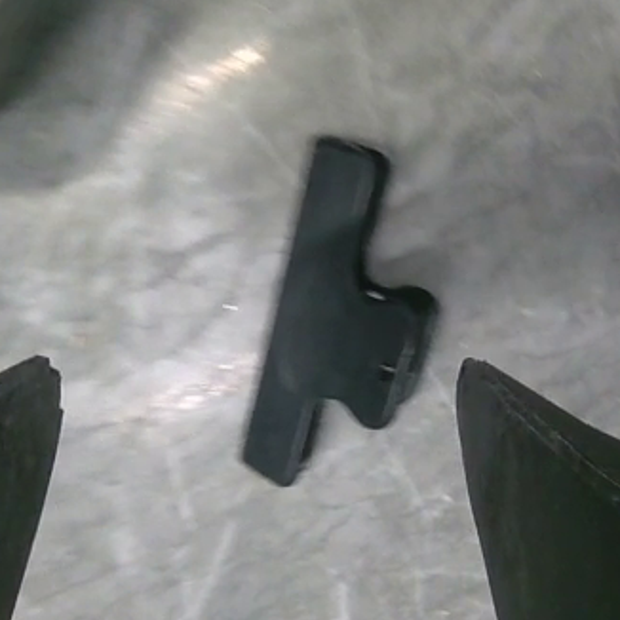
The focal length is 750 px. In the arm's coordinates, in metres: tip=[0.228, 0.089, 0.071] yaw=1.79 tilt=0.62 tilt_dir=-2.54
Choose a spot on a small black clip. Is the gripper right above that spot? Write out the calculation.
Small black clip: at (350, 337)
Going straight down, the gripper lands at: (317, 293)
Error right in the picture ≈ 0.010 m
Error up in the picture ≈ -0.010 m
Picture right, in the arm's axes = (cos(yaw), sin(yaw)) = (cos(1.79), sin(1.79)) = (-0.217, 0.976)
Picture up, in the arm's axes = (-sin(yaw), cos(yaw)) = (-0.976, -0.217)
Move = error right × picture right + error up × picture up = 0.010 × (-0.217, 0.976) + (-0.010) × (-0.976, -0.217) = (0.008, 0.012) m
Goal = tip + move = (0.228, 0.089) + (0.008, 0.012) = (0.236, 0.101) m
Length of the move = √(0.008² + 0.012²) = 0.014 m
Lined up (within 0.02 m)? 0.014 < 0.02, so yes
